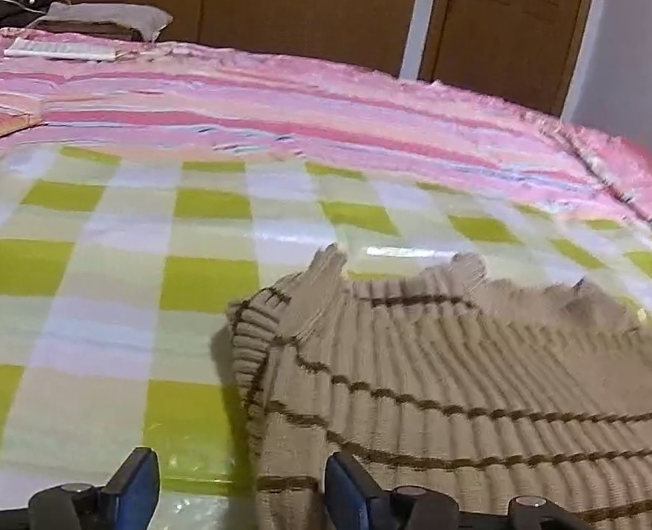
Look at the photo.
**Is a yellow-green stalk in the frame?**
no

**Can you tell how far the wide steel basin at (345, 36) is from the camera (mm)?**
no wide steel basin in view

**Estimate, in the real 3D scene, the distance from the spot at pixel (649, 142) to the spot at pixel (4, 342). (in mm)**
2878

